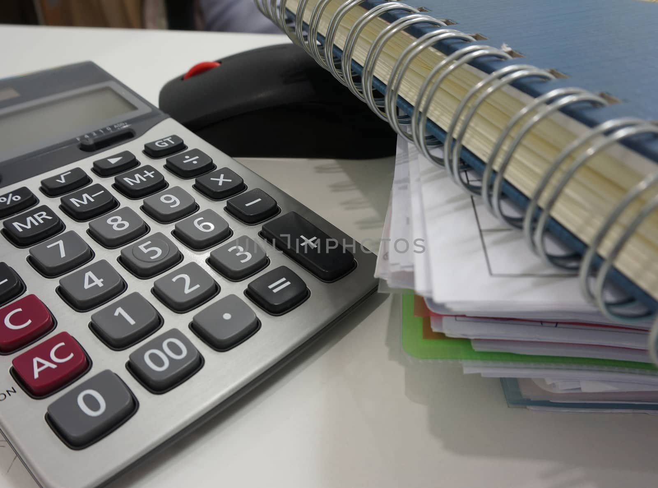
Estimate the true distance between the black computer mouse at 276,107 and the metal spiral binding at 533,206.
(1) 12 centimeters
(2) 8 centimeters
(1) 12 centimeters
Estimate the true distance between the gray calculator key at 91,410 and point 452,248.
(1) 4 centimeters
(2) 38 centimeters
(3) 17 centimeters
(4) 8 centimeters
(4) 8 centimeters
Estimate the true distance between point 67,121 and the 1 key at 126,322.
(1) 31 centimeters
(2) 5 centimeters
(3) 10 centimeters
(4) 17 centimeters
(3) 10 centimeters
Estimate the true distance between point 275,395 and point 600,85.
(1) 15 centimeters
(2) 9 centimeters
(2) 9 centimeters
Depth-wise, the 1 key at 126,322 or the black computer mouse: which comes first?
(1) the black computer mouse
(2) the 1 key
(2) the 1 key
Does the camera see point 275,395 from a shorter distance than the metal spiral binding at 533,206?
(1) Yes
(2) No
(2) No
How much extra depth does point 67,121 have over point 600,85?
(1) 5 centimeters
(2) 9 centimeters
(2) 9 centimeters
